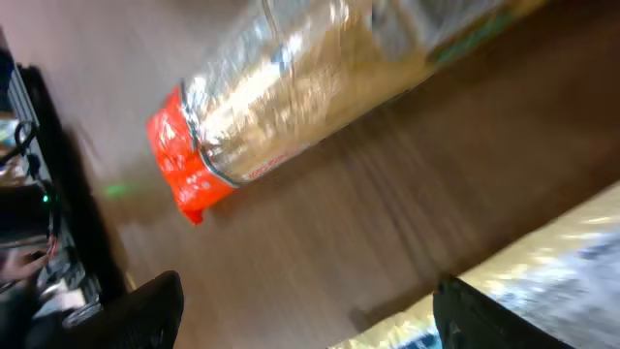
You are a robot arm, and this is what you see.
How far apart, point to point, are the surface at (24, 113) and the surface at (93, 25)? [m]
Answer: 0.182 m.
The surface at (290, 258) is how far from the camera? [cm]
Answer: 21.2 cm.
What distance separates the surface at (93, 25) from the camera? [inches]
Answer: 13.2 in.
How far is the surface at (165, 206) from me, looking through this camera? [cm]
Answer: 29.1 cm.
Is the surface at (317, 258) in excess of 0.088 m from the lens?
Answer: Yep.
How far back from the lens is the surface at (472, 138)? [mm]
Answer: 144 mm.
